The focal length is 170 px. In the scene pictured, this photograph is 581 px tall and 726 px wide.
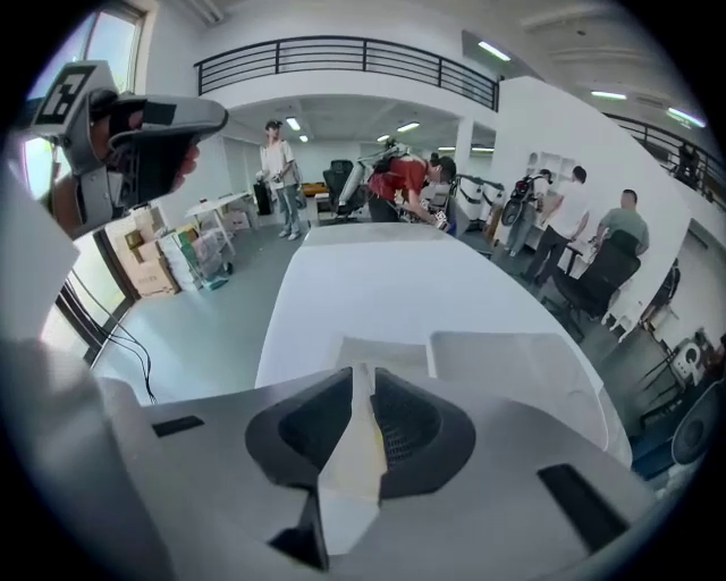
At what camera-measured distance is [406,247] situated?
2.001 ft

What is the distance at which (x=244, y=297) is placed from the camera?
4.650 feet

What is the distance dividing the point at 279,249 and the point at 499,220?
3.745m

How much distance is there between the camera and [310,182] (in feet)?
21.530

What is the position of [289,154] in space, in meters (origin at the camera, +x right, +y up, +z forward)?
(-0.922, 1.653, 1.723)

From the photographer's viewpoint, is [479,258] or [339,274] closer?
[339,274]

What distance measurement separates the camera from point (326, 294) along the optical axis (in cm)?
39.1

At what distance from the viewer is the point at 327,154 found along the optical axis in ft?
19.398

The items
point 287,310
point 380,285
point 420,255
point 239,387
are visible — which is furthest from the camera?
point 239,387

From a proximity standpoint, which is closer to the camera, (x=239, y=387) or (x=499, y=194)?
(x=239, y=387)

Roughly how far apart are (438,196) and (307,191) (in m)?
5.921

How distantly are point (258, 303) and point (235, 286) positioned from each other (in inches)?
18.32

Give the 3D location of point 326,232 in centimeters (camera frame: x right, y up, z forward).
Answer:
(-17.4, 25.5, 75.7)

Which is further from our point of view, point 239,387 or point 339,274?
point 239,387

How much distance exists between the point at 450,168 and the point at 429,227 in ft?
2.510

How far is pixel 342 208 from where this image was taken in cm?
227.8

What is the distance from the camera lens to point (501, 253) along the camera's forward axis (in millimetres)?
2248

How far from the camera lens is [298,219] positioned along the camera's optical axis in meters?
2.365

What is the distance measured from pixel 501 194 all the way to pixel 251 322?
14.028 feet

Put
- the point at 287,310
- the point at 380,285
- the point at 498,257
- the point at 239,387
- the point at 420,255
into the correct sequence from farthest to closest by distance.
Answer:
the point at 498,257, the point at 239,387, the point at 420,255, the point at 380,285, the point at 287,310

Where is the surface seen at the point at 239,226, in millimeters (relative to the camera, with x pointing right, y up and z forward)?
(-2645, 1306, 3079)

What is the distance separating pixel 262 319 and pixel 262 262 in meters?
0.988

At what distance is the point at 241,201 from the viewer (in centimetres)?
283.6
